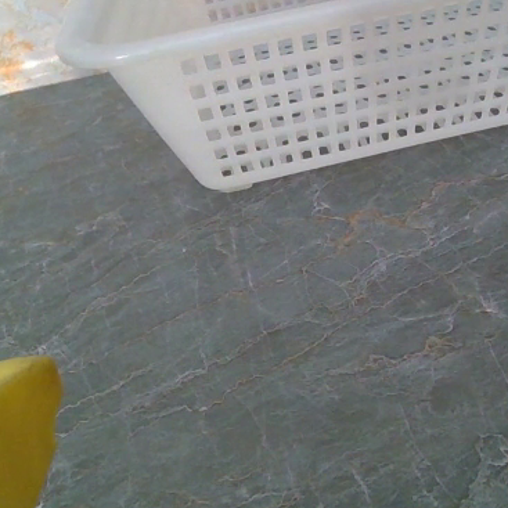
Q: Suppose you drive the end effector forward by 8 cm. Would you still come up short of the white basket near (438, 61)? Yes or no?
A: yes
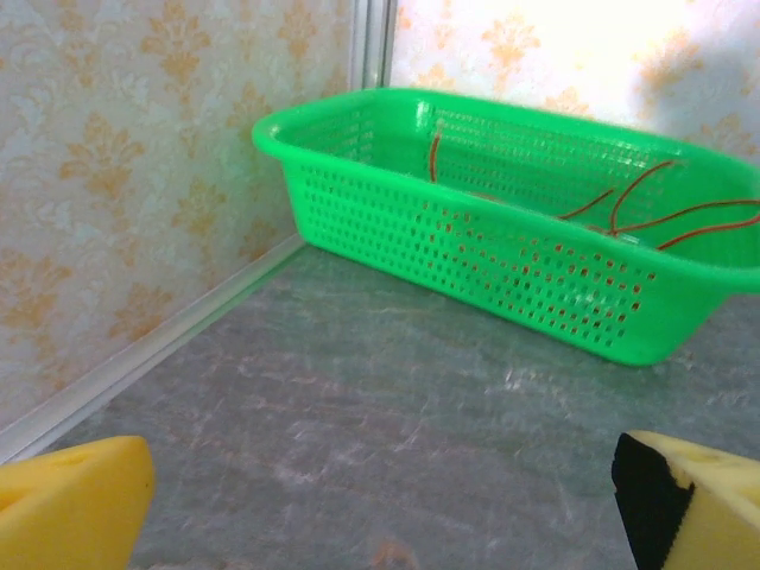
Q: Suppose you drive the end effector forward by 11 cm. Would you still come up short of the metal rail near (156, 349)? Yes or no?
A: yes
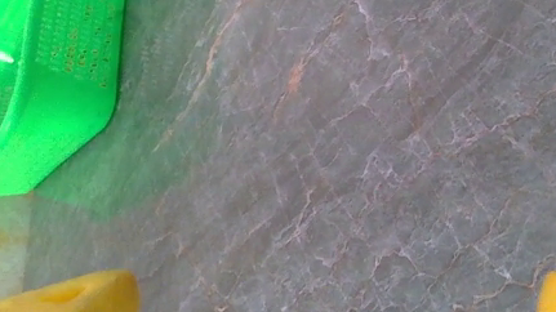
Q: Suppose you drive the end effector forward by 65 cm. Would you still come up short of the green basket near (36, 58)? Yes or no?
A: no
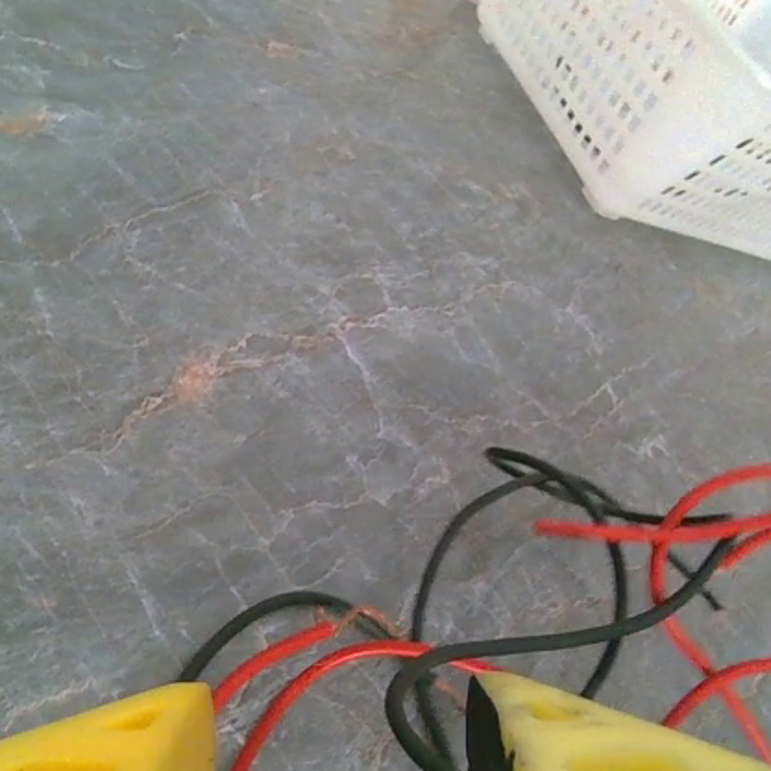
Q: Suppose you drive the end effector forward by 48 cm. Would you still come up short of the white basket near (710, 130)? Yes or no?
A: no
